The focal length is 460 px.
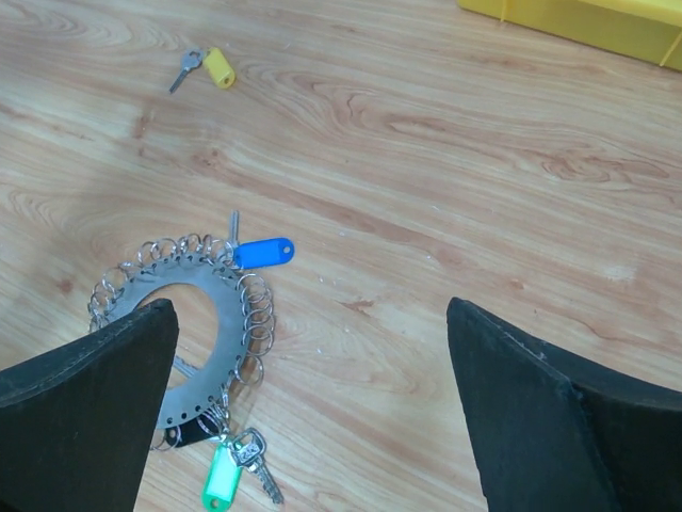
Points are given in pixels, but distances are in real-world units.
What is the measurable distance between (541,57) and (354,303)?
0.847 feet

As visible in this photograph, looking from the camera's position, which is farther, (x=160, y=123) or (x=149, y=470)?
(x=160, y=123)

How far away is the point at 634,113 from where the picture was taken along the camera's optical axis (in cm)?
35.7

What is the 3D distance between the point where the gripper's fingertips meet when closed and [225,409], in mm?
210

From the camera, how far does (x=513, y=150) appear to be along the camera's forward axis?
36.4 centimetres

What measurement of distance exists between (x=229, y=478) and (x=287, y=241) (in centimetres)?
17.8

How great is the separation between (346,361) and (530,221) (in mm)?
168

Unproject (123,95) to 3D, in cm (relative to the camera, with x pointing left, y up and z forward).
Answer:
(22.5, 16.5, 45.4)

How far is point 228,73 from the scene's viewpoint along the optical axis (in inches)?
16.92

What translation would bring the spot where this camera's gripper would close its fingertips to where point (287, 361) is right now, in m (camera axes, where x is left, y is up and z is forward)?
(0.025, -0.061, 0.189)

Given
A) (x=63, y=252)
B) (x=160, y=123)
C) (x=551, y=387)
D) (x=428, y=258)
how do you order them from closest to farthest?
(x=551, y=387) → (x=428, y=258) → (x=63, y=252) → (x=160, y=123)

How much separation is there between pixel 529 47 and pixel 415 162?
14.2 cm

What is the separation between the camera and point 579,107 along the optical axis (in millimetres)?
367

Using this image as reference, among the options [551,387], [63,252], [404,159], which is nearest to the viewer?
[551,387]

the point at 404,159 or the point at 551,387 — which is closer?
the point at 551,387

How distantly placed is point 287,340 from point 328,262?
68 millimetres

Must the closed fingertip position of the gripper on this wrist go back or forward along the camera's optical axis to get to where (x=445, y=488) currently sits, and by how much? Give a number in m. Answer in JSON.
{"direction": "back", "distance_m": 0.046}

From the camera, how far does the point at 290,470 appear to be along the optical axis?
31.2 cm

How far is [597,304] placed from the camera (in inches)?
12.46

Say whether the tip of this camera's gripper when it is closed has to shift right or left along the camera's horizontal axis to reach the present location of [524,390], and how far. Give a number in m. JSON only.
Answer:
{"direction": "right", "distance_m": 0.045}

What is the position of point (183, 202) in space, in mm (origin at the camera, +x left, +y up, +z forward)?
(140, 48, 398)

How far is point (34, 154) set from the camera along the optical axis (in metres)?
0.448

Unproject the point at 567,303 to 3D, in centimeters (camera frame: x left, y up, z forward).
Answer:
(-15.3, -3.2, 32.0)

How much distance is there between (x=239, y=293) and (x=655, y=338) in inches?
11.28

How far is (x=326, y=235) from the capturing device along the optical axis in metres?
0.365

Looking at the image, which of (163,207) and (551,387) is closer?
(551,387)

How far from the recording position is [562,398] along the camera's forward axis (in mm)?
73
